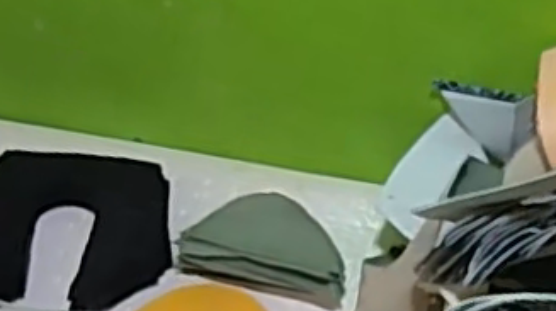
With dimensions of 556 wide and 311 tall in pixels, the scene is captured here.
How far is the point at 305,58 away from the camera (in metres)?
0.711

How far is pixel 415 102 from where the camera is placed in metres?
0.708

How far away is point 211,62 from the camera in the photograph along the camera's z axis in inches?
28.88

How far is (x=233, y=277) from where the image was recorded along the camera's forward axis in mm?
708

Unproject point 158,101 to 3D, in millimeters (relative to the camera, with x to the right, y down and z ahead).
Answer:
(-93, -42, 785)

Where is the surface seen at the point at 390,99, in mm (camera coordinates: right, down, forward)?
(81, -41, 714)

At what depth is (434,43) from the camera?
0.666m

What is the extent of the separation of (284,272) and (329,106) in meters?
0.130

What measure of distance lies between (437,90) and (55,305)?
12.39 inches

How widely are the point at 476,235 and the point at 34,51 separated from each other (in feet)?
1.342

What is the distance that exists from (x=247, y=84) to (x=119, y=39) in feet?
0.322

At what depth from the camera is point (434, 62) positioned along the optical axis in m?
0.675

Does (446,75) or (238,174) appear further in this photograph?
(238,174)

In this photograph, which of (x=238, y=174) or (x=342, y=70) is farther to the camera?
(x=238, y=174)

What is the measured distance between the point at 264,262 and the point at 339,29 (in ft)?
0.562

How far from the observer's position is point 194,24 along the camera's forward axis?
71.0 cm

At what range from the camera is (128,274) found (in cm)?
72.4

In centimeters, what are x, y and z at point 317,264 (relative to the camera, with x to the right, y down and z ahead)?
(2.8, 7.6, 69.1)

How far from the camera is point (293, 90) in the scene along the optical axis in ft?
2.413

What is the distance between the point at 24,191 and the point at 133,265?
0.349ft
